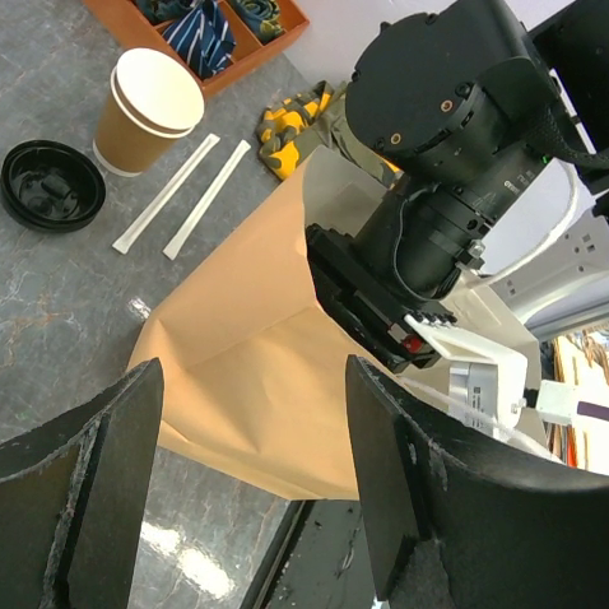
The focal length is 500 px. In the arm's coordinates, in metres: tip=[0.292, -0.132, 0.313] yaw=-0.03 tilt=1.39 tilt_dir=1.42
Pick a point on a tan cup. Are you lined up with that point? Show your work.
Tan cup: pixel (153, 107)
Where the gripper would land if it went straight down: (36, 488)
Error right in the picture: about 0.020 m
Error up in the picture: about 0.317 m
Picture right, in the arm's axes = (cos(yaw), sin(yaw)) = (cos(-0.03), sin(-0.03)) = (1.000, -0.030)
Picture up, in the arm's axes = (-sin(yaw), cos(yaw)) = (0.030, 1.000)
Move = error right * picture right + error up * picture up = 0.020 * (1.000, -0.030) + 0.317 * (0.030, 1.000) = (0.030, 0.316) m
Goal = tip + move = (0.292, -0.132) + (0.030, 0.316) = (0.322, 0.184) m
Distance to move = sqrt(0.030^2 + 0.316^2) = 0.317 m
Lined up (within 0.02 m)? 0.317 >= 0.02, so no
